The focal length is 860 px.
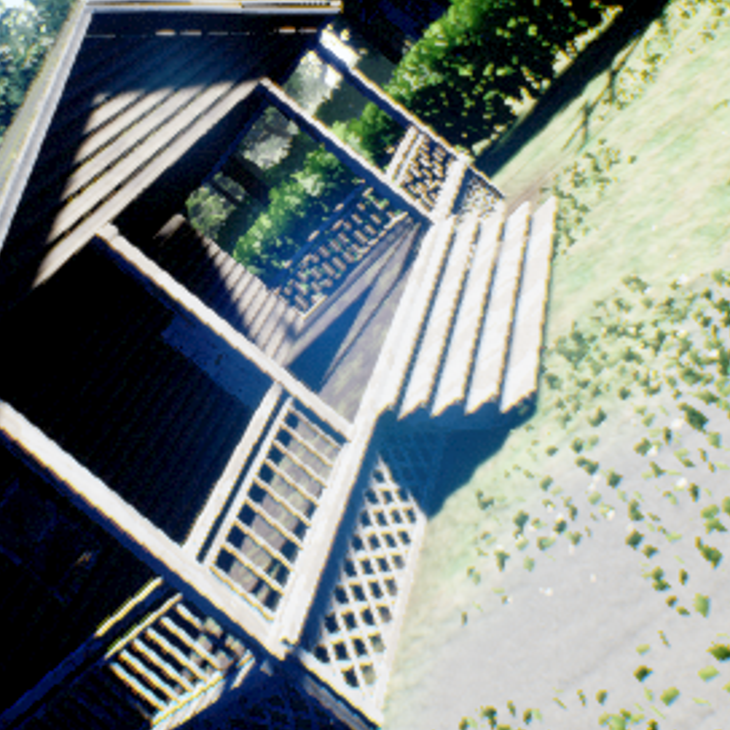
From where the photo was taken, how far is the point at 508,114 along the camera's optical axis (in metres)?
18.3

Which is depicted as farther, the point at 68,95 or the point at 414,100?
the point at 414,100

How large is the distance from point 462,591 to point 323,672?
4.40ft

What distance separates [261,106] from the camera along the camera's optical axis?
1592cm

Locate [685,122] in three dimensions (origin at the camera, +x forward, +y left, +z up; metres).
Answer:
(10.59, -3.79, 3.00)

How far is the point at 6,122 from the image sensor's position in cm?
5580

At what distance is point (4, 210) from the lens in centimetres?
721

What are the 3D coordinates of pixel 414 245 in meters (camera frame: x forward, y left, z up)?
(13.77, -0.72, 1.98)

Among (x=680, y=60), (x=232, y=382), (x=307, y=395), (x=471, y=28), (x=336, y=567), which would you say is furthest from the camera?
(x=471, y=28)

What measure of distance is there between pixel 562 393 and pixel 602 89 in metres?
7.99

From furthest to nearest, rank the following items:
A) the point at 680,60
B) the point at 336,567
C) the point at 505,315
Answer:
the point at 680,60, the point at 505,315, the point at 336,567

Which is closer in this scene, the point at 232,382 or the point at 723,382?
the point at 723,382

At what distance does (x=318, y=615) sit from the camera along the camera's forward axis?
7.98 meters

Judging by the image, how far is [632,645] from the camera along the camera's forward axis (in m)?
5.92

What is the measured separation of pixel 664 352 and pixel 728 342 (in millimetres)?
718

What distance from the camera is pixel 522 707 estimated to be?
6.42 meters

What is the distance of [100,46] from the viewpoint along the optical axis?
10.4 metres

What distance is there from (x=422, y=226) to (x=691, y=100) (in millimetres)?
4124

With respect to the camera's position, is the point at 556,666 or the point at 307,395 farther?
the point at 307,395

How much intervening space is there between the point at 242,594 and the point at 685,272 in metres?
4.81

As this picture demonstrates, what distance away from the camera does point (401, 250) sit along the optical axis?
14401 mm

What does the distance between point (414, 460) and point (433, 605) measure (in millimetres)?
2777

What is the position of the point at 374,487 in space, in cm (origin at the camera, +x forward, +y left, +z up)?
(929, -2, -114)
